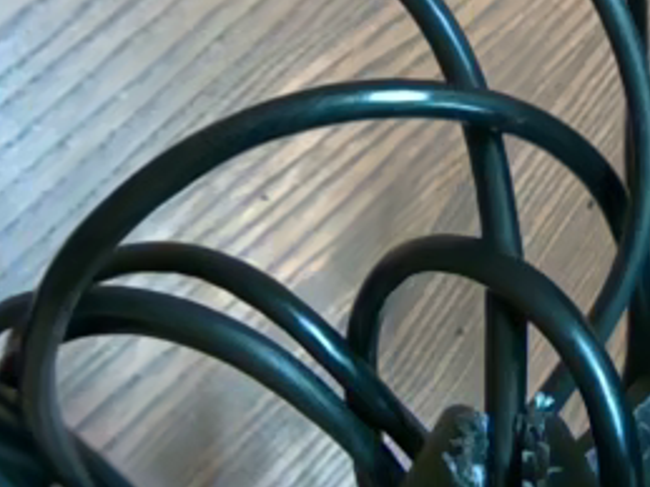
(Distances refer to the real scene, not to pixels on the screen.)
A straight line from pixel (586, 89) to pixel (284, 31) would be 13.6 cm long.
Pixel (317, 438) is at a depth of 28.3 cm.
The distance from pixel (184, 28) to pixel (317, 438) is 14.3 cm.
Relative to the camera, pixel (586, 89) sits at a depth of 34.2 cm.
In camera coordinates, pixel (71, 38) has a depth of 27.3 cm.
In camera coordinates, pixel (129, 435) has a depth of 26.5 cm.
